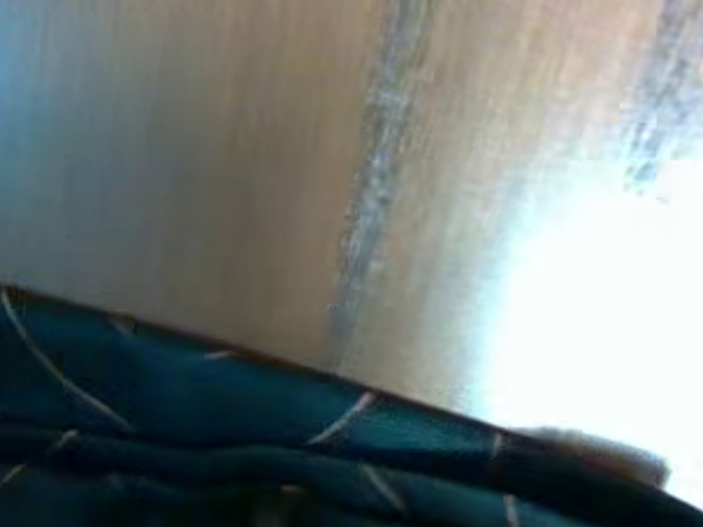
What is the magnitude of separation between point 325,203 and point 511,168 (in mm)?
20

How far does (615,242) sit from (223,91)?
45mm

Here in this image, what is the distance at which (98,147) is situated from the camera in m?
0.084

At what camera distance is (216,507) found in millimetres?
91

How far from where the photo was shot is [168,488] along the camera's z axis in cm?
9.1

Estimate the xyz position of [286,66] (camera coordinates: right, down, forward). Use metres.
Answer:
(-0.007, -0.021, 0.082)

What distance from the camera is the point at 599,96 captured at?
0.275ft

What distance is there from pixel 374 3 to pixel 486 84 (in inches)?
0.57

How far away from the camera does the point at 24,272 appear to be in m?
0.087

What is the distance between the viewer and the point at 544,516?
9.2 cm

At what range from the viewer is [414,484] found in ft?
0.299

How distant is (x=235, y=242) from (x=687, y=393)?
0.053 m

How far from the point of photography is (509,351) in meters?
0.091

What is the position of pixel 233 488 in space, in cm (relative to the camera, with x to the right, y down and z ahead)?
(-1.5, 2.8, 9.1)

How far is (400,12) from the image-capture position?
81mm

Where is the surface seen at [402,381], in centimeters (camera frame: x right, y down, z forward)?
(0.6, 1.4, 9.1)

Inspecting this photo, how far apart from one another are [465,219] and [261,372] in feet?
0.095

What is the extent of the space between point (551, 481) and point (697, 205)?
3.4cm
